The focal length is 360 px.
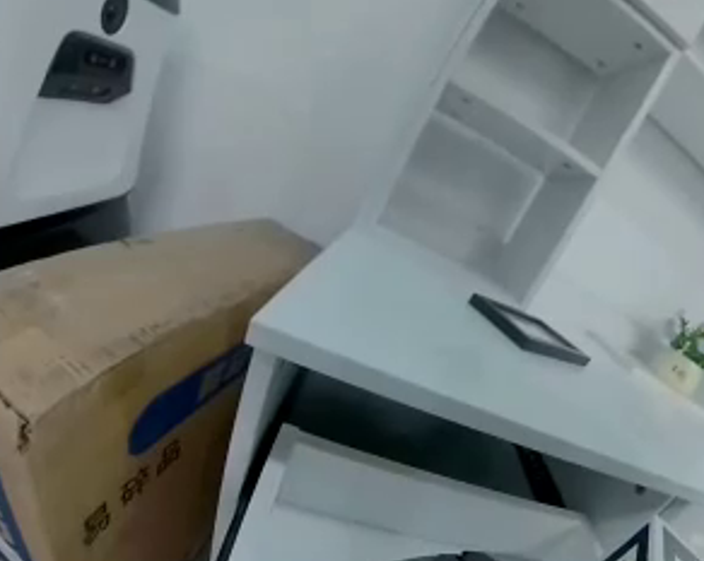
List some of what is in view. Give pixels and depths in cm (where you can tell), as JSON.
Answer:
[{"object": "desk", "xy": [488, 362], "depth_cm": 27.1}, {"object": "drawer", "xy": [343, 497], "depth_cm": 28.9}, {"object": "small potted plant", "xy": [688, 343], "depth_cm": 57.7}, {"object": "cardboard box", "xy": [92, 415]}]

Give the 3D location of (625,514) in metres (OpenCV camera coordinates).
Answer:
(0.282, 0.243, 0.258)

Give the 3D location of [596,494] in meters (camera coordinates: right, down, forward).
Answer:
(0.277, 0.246, 0.308)

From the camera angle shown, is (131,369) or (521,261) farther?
(521,261)

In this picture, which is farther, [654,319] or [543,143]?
[654,319]

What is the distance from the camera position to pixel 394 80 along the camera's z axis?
0.690 m

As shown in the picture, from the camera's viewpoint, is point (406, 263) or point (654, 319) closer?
point (406, 263)

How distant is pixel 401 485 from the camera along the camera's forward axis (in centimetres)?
27.8

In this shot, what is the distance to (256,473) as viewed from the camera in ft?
0.929

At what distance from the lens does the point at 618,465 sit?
19.0 centimetres

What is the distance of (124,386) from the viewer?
0.261 m

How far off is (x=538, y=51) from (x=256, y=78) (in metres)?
0.542

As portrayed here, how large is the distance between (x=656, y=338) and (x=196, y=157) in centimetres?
117.5

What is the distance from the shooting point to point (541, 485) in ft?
1.289

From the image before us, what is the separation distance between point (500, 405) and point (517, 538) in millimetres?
212

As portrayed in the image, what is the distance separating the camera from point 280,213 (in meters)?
0.783

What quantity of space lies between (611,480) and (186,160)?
93.2 cm

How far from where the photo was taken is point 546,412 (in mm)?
221
